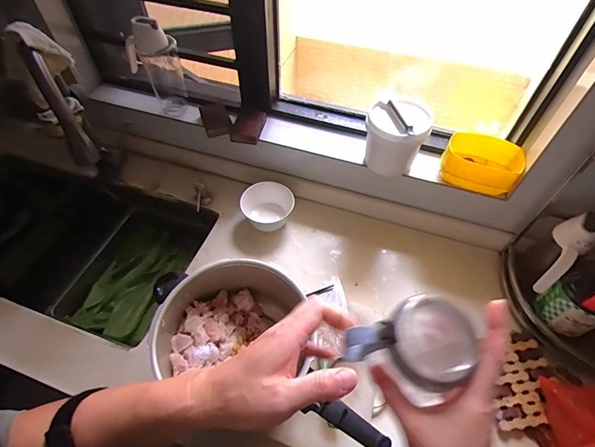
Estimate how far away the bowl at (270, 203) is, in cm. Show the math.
Endpoints: (239, 203), (295, 203)
True span ≈ 13.7 cm
Apparent span = 295 − 239 = 56 px
Focal length ≈ 340 px
Depth = focal length × true span ÷ apparent span = 340 × 13.7 ÷ 56 = 83.2 cm
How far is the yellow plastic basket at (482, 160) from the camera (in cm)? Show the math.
Endpoints: (442, 153), (522, 174)
True span ≈ 17.4 cm
Apparent span = √((522 − 442)² + (174 − 153)²) = 83 px
Depth = focal length × true span ÷ apparent span = 340 × 17.4 ÷ 83 = 71.3 cm
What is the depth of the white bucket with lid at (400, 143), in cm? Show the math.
Endpoints: (398, 98), (398, 176)
True span ≈ 16.5 cm
Apparent span = 176 − 98 = 78 px
Depth = focal length × true span ÷ apparent span = 340 × 16.5 ÷ 78 = 71.9 cm
